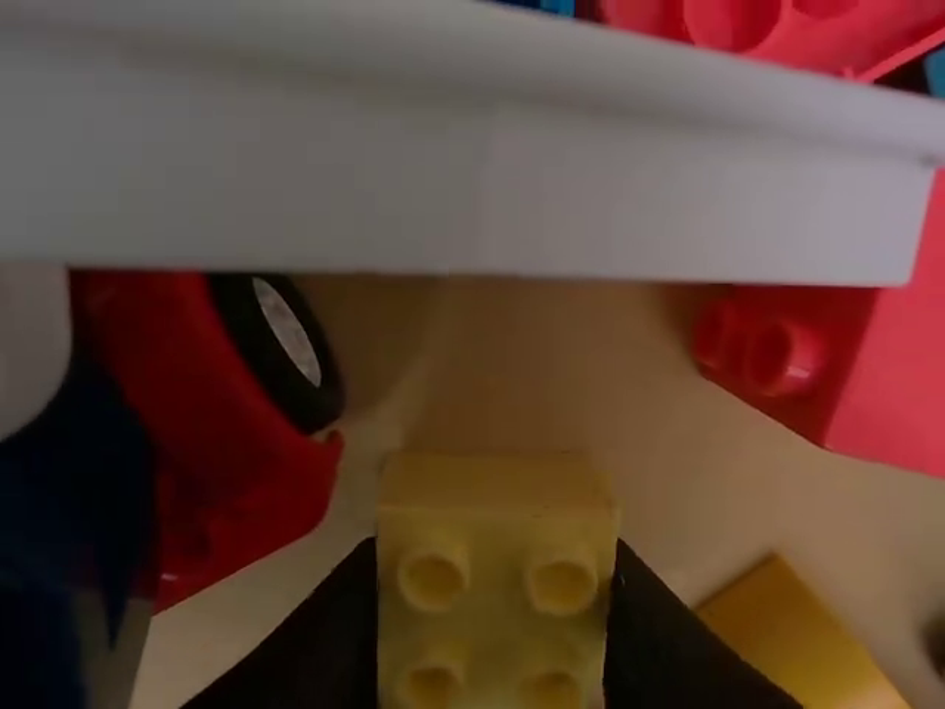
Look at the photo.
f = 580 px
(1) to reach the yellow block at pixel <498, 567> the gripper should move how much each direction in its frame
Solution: 0.001 m right, then 0.012 m up, then 0.012 m back
